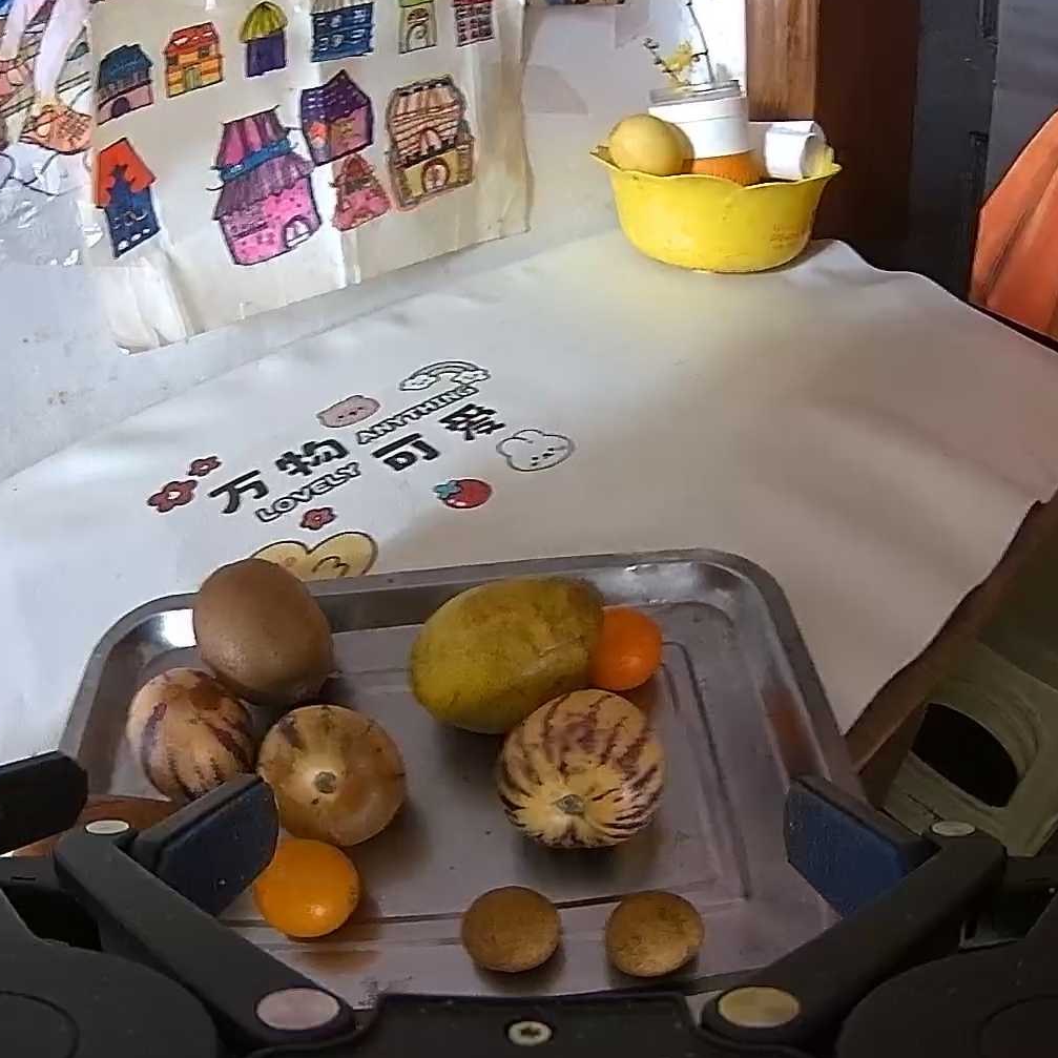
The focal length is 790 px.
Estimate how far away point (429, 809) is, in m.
0.28
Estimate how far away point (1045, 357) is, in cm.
51.1
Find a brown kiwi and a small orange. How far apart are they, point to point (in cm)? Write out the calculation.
Brown kiwi: pixel (261, 630), depth: about 28.6 cm
Small orange: pixel (308, 887), depth: about 23.0 cm
Difference across the image: about 8.5 cm
Depth difference = 28.6 - 23.0 = 5.6 cm
Straight-line distance = sqrt(difference across the image^2 + depth difference^2) = sqrt(8.5^2 + 5.6^2) = 10.2 cm
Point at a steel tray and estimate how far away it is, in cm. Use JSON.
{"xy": [740, 711], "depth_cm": 29.4}
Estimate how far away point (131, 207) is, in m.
0.44
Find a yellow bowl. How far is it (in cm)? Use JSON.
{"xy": [687, 218], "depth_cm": 56.4}
